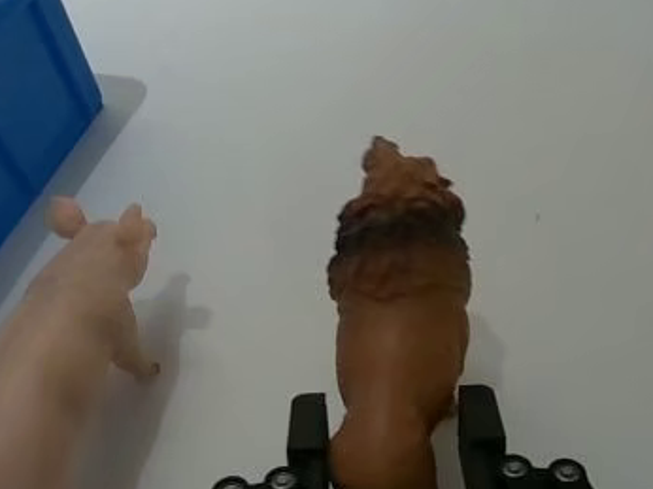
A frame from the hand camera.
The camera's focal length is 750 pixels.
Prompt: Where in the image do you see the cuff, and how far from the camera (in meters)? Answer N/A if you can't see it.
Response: N/A

Prompt: Find a pig. Give the pixel, then the depth in meters. Answer N/A if you can't see it.
Response: (38,384), 0.175 metres

Prompt: Distance of the surface at (625,248) from the lens? Answer in meters.
Response: 0.235 metres

